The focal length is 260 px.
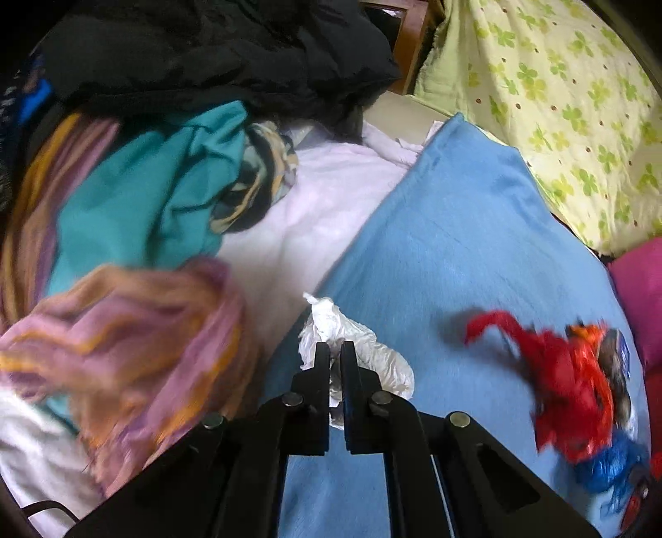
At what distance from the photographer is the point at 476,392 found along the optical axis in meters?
0.15

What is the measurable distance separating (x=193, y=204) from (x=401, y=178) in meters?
0.28

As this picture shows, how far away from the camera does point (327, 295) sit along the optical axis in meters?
0.18

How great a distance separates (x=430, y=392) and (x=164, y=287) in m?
0.17

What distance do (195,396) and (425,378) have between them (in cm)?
14.3

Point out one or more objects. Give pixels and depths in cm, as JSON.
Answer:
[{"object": "crumpled white plastic bag", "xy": [386, 361], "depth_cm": 12.1}, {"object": "blue blanket", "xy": [455, 248], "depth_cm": 24.9}]

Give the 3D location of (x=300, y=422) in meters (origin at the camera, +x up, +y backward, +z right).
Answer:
(-0.042, -0.069, -0.009)

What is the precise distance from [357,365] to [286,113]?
1.115 feet

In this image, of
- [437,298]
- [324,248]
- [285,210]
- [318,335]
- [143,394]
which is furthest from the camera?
[285,210]

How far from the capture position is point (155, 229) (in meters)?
0.14

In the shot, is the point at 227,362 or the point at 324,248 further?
the point at 324,248

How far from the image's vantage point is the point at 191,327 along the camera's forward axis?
0.340ft

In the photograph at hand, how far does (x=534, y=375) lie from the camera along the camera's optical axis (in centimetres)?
16.7

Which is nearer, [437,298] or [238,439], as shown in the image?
[238,439]

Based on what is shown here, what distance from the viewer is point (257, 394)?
133mm

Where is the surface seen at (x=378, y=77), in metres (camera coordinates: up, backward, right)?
(0.246, -0.224, 0.057)

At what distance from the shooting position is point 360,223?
0.817 ft

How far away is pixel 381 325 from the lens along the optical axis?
0.18 metres
